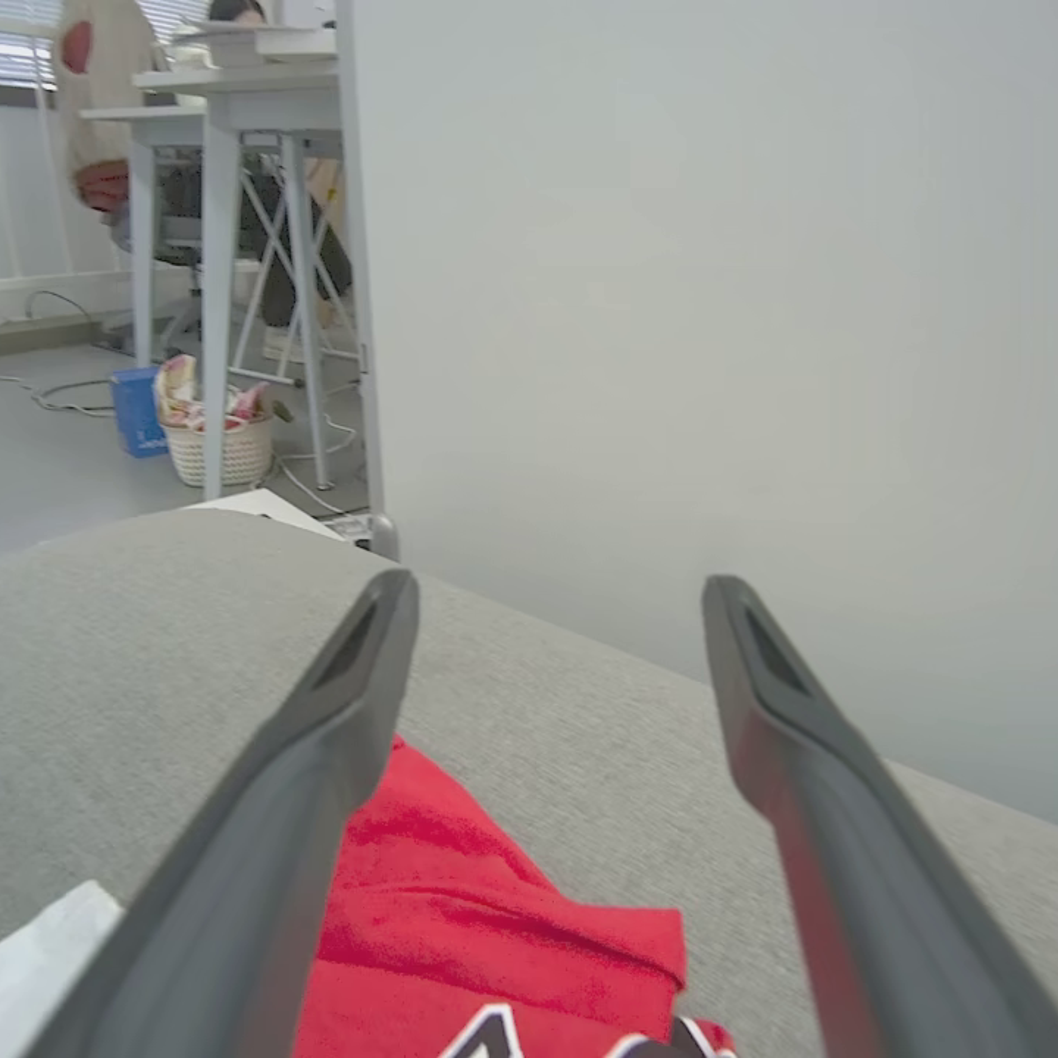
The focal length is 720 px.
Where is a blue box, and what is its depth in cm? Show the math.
Pixel: (134, 406)
Opposite edges: (131, 368), (144, 457)
Span in the image = sqrt((144 - 131)**2 + (457 - 368)**2) = 90 px
Real span ~ 21.8 cm
Distance from the camera = focal length * real span / span in the image = 720 * 21.8 / 90 = 174.4 cm
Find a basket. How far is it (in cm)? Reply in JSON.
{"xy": [252, 438], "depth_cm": 159.1}
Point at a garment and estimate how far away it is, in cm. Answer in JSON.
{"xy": [468, 964], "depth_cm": 22.4}
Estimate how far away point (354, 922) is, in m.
0.24
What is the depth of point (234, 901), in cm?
6.2
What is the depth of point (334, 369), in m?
2.68
